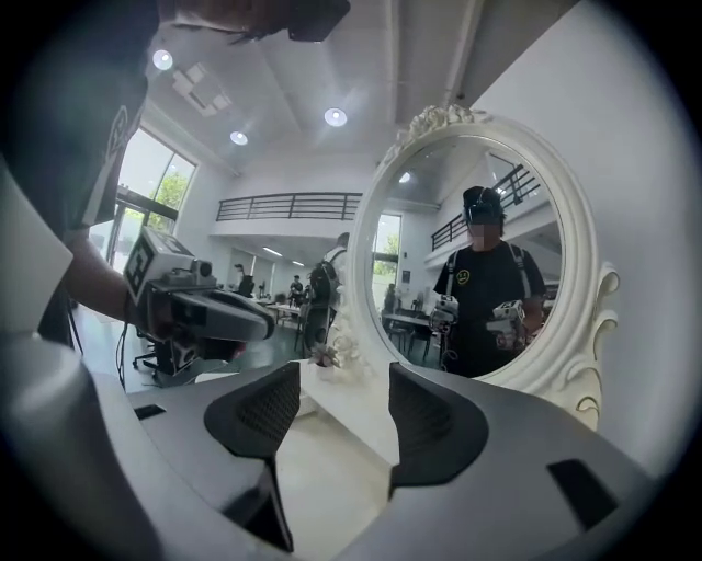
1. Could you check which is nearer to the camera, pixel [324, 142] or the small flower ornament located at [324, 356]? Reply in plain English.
It's the small flower ornament located at [324, 356].
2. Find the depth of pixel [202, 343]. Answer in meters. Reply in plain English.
0.16m from the camera.
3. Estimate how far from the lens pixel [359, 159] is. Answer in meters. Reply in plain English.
The depth is 4.33m.
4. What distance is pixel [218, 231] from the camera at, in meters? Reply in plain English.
About 4.52m from the camera.
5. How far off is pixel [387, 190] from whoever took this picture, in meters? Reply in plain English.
The depth is 0.50m.
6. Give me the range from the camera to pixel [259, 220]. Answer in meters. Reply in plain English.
Estimated at 4.48m.
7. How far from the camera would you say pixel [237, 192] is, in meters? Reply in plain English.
4.57m, roughly.
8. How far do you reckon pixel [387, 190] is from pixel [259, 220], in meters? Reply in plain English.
5.12m
